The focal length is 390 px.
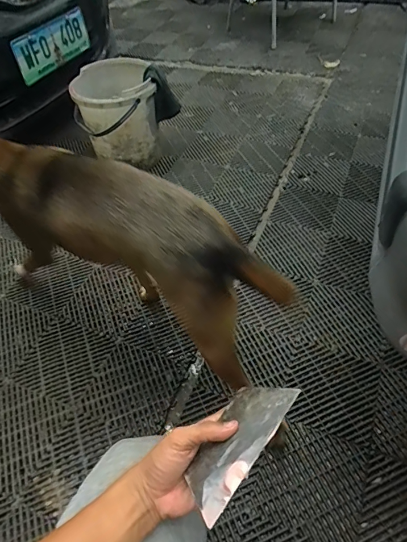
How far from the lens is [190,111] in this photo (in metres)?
1.745

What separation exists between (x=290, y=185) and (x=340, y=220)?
0.237 m

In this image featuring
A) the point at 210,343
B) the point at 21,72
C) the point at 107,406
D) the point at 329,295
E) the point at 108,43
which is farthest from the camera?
the point at 108,43

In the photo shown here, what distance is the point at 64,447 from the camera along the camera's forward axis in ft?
2.797

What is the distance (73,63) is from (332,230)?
45.59 inches

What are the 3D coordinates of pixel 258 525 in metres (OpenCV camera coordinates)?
(0.104, 0.484, 0.743)

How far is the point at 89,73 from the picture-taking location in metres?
1.381

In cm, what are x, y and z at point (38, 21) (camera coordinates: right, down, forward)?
(-56.4, -85.4, 133.7)

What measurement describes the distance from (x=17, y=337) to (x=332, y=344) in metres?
0.817

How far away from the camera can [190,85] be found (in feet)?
6.379

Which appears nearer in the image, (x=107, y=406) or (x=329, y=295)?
(x=107, y=406)

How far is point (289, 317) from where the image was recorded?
1.029m

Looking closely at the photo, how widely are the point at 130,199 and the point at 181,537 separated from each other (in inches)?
17.68

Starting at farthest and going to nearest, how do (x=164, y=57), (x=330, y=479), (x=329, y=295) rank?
1. (x=164, y=57)
2. (x=329, y=295)
3. (x=330, y=479)

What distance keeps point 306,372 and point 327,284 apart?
280 millimetres

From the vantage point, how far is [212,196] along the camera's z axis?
1.347 meters

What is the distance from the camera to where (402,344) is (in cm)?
38.7

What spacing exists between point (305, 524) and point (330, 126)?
1.437 metres

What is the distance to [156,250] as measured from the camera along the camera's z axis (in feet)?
1.943

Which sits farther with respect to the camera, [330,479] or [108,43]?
[108,43]

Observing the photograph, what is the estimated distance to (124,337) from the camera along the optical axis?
40.56 inches

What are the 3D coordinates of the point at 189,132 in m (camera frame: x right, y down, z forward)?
(-0.062, -0.593, 1.665)

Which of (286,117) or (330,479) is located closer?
(330,479)
